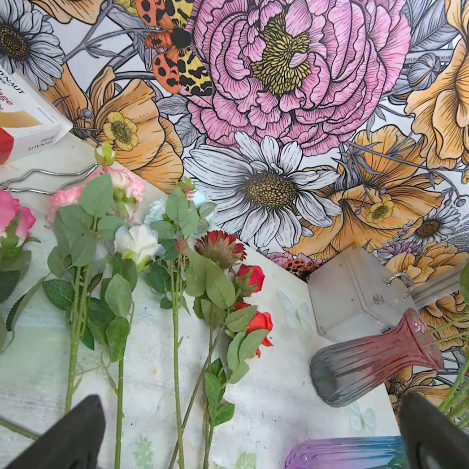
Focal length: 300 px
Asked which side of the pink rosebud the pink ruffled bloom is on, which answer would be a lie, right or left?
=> left
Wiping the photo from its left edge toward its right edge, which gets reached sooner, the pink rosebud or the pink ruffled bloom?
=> the pink rosebud
